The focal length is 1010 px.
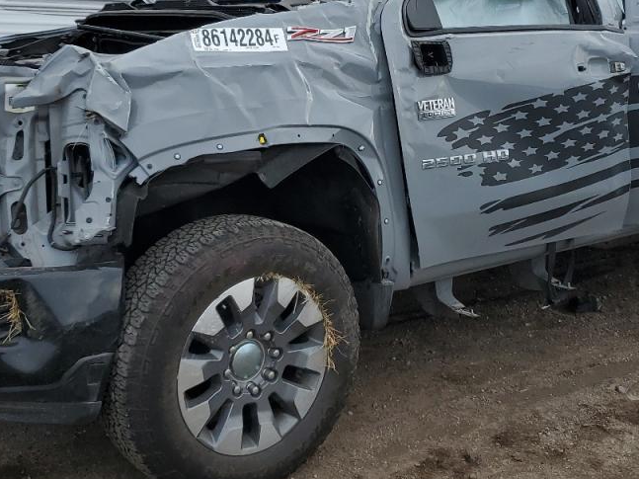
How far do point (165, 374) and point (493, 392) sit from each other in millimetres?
1775

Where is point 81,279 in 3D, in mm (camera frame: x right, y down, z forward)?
(-721, 118, 3099)

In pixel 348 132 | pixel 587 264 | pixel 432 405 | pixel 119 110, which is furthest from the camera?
pixel 587 264

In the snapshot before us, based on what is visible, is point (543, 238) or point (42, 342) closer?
point (42, 342)

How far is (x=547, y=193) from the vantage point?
13.8 feet

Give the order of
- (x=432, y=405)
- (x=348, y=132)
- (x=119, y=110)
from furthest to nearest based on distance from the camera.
(x=432, y=405)
(x=348, y=132)
(x=119, y=110)

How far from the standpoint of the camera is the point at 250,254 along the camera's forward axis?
3.35 metres

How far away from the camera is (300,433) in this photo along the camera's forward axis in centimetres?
357

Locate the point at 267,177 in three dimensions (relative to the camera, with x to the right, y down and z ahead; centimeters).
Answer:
(-18, -22, 353)

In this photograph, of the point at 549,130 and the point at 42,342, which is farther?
the point at 549,130

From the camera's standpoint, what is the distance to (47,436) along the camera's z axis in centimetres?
403

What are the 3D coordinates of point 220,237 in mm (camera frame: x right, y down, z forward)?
(-325, -8, 3352)

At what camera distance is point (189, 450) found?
3.30 metres

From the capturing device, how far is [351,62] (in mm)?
3663

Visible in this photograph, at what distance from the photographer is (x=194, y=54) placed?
130 inches

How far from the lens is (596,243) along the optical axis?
15.6 feet

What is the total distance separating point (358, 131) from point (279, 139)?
1.14 ft

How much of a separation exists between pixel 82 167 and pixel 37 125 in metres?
0.23

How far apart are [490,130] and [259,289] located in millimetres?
1194

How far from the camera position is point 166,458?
3263 mm

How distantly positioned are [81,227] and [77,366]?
0.42 metres

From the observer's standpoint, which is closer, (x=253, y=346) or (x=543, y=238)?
(x=253, y=346)

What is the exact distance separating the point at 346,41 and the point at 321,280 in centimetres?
88
